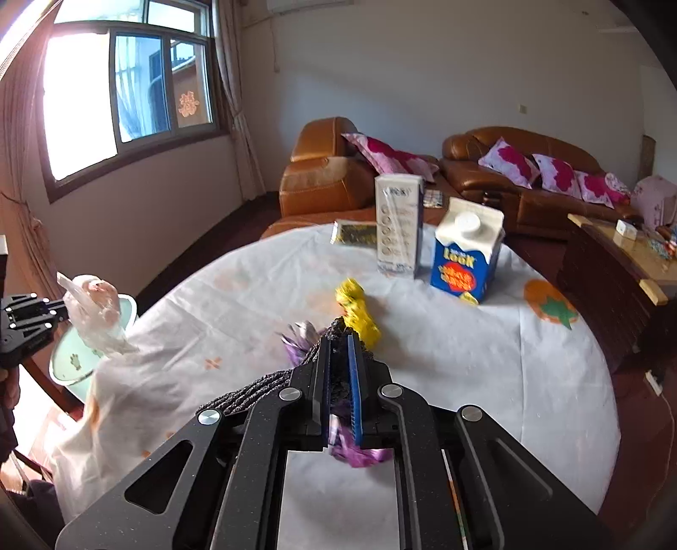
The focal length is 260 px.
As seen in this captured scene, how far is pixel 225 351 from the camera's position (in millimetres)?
256

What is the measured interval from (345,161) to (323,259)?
3.295 ft

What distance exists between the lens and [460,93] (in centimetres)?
187.9

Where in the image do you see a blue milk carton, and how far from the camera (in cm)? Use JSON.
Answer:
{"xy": [465, 258], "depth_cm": 27.3}

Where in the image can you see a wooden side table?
(617,270)

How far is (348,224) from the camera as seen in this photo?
430 mm

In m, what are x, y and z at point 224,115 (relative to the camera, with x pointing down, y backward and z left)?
(-1.549, -1.984, 1.059)

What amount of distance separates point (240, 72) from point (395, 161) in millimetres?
2038

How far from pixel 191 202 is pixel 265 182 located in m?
1.061

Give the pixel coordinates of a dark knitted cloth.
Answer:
[262,389]

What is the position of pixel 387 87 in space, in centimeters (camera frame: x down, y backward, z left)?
(-183.6, -199.4, -50.9)

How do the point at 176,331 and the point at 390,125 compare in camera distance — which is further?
the point at 390,125

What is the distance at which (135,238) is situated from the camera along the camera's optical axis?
4.072 feet

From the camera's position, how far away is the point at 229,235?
2.190m

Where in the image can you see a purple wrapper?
[295, 343]

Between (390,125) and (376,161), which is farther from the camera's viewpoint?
(390,125)

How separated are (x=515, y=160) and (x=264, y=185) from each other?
2.477m

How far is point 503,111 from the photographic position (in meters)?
1.858

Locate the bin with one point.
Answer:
(80, 355)

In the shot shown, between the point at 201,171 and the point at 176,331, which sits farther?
the point at 201,171

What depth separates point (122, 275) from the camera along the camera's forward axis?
3.769ft

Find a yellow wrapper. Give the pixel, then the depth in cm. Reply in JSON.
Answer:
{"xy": [360, 313], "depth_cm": 24.4}

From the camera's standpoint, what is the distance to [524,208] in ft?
4.816
